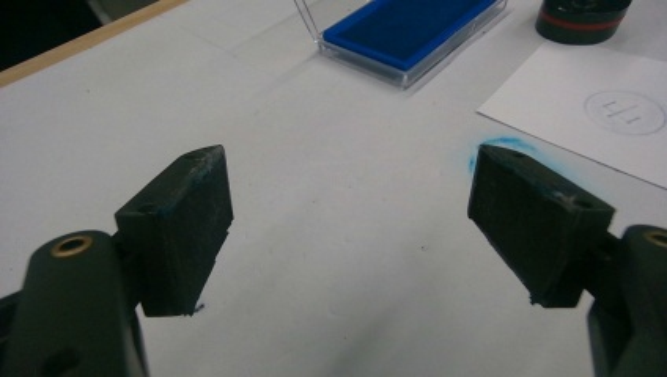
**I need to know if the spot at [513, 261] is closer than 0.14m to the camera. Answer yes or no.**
yes

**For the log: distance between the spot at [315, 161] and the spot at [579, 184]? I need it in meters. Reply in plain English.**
~0.141m

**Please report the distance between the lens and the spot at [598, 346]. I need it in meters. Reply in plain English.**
I'd say 0.068m.

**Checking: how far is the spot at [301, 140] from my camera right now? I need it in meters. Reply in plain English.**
Depth: 0.219m.

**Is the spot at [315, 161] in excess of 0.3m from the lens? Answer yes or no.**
no

